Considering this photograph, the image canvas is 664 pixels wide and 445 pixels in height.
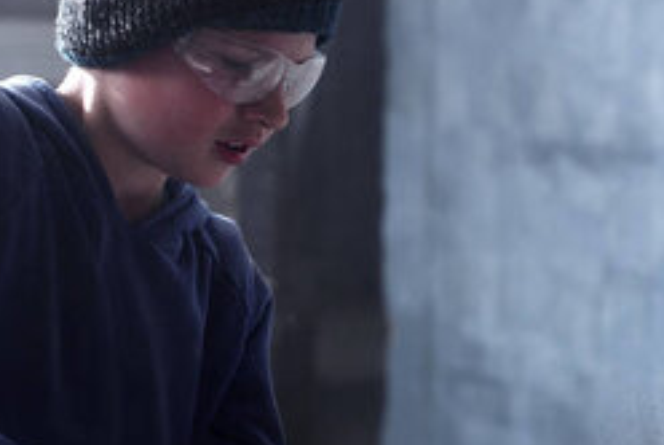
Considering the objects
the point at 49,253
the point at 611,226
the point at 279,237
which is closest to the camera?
the point at 49,253

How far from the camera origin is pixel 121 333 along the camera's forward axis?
1.70 m

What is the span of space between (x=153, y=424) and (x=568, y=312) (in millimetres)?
2810

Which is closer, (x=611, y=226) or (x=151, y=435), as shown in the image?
(x=151, y=435)

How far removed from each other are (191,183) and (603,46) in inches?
106

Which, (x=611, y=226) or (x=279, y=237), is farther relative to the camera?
(x=279, y=237)

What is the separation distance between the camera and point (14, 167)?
161 cm

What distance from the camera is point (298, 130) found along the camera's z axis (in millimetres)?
7118

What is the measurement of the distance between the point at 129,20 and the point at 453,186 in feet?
11.4

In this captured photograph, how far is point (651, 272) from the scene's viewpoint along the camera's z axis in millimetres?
3987

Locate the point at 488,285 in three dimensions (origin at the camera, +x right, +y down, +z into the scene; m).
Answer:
(0.49, 0.20, 4.85)

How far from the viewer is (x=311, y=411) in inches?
279

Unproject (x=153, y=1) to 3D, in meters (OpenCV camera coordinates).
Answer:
(-0.18, -0.22, 1.61)

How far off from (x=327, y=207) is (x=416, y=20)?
299cm

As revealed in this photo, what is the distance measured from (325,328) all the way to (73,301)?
673cm

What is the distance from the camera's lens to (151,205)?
1784 millimetres

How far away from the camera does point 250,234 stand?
19.0ft

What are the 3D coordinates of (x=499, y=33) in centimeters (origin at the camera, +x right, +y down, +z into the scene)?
(51, -58, 478)

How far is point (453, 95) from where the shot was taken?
503cm

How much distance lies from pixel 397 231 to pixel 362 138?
2.80 metres

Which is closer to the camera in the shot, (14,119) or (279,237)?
(14,119)

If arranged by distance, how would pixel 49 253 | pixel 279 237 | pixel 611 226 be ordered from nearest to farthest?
pixel 49 253
pixel 611 226
pixel 279 237

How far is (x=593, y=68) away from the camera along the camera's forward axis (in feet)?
14.1
